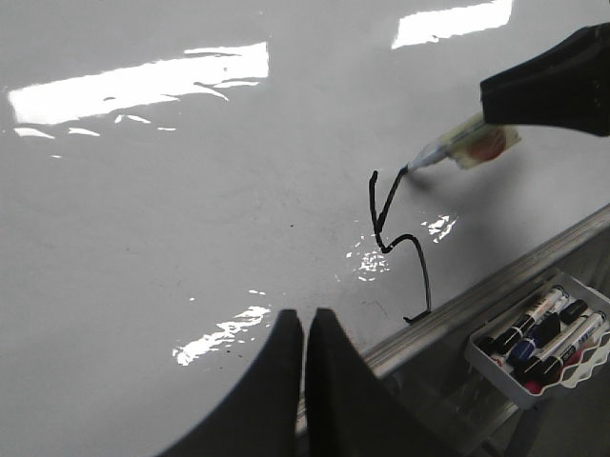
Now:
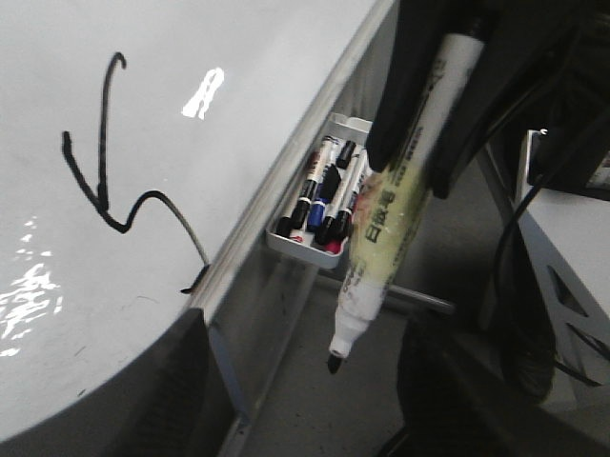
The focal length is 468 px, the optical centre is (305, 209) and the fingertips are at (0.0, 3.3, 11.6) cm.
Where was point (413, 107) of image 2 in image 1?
out of view
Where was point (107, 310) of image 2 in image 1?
[354, 297]
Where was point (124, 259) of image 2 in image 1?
[377, 270]
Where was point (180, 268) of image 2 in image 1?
[410, 299]
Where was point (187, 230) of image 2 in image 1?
[424, 276]
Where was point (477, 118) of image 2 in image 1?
out of view
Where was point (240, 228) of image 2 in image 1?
[464, 298]
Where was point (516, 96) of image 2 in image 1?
out of view
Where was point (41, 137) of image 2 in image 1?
[362, 168]
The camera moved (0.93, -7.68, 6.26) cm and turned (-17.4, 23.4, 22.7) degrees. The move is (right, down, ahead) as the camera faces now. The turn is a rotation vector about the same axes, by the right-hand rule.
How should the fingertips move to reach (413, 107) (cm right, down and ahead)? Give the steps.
Same point in image 1: out of view, so can't triangulate
Estimated depth ≈ 15.2 cm
Right of the camera = (x - centre x) · depth / focal length = (413 - 305) · 15.2 / 468 = 3.5 cm
Down from the camera = (y - centre y) · depth / focal length = (107 - 209) · 15.2 / 468 = -3.3 cm
Offset = (right, down, depth) - fingertips = (3.5, -3.3, 15.2) - (0.0, 3.3, 11.6) = (3.5, -6.6, 3.6) cm
Between the fingers? no
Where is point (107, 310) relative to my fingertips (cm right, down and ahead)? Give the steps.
Same point in image 1: (354, 297)
Lens distortion: small
With the camera's turn undone = (354, 297) rotated by (17.4, -23.4, -22.7) degrees = (165, 169)
Parallax in y = 169 - 310 = -141 px
Pixels from centre = 169 - 209 = -40 px
Depth = (focal length · move down - pixels from centre · move ahead) / parallax = (468 · (-7.68) - (-40) · 6.26) / (-141) = (-3594.24 - (-250.4)) / (-141) = -3343.84 / (-141) = 23.7 cm
Right of the camera = (x - centre x) · depth / focal length = (107 - 305) · 23.7 / 468 = -10.0 cm
Down from the camera = (y - centre y) · depth / focal length = (310 - 209) · 23.7 / 468 = 5.1 cm
Offset = (right, down, depth) - fingertips = (-10.0, 5.1, 23.7) - (0.0, 3.3, 11.6) = (-10.0, 1.8, 12.1) cm
Between the fingers? no
